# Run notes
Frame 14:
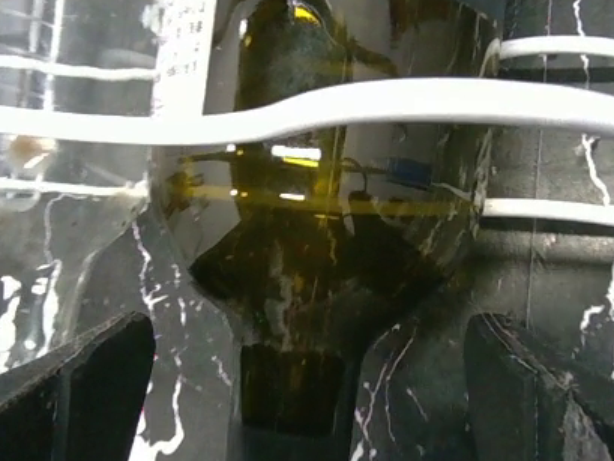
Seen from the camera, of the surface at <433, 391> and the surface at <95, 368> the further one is the surface at <433, 391>.
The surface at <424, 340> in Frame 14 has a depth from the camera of 0.179 m.
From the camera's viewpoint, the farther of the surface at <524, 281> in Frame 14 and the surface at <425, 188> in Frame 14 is the surface at <524, 281> in Frame 14.
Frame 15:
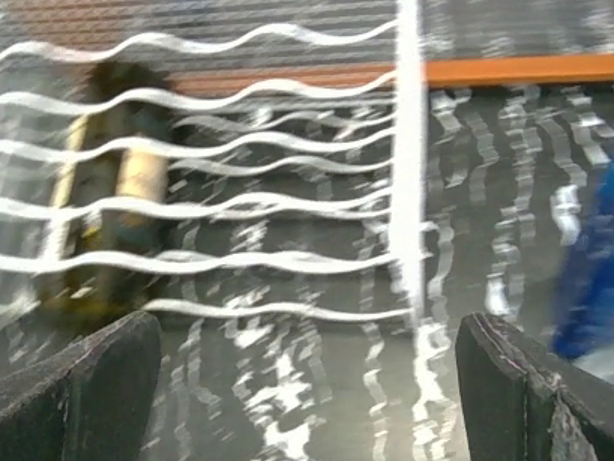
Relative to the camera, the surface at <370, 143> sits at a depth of 0.528 m.
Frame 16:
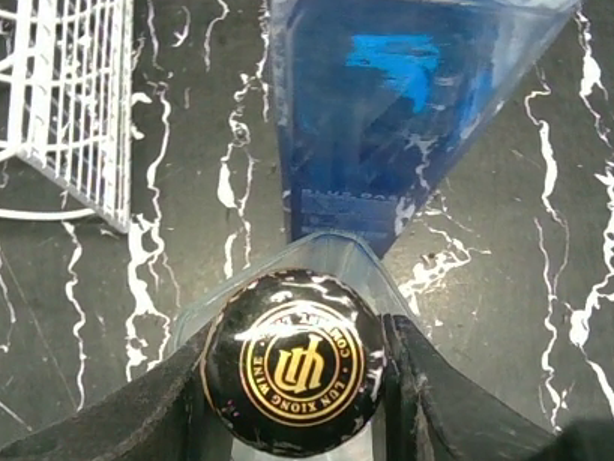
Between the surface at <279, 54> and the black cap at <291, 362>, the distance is 0.073 m.
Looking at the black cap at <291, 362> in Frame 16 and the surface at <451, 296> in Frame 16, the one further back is the surface at <451, 296> in Frame 16.
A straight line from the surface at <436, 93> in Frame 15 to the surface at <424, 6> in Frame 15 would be 0.093 m long.
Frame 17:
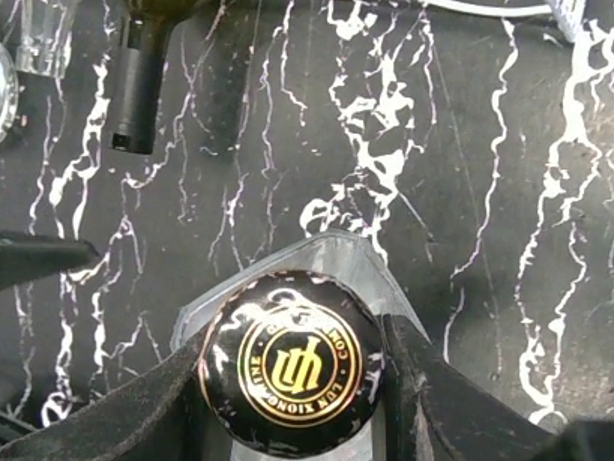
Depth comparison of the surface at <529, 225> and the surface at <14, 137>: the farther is the surface at <14, 137>.
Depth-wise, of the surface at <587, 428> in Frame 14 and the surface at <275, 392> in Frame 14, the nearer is the surface at <587, 428> in Frame 14.
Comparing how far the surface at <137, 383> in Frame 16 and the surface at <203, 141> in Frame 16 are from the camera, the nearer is the surface at <137, 383> in Frame 16.
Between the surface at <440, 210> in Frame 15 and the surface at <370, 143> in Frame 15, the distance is 0.082 m.
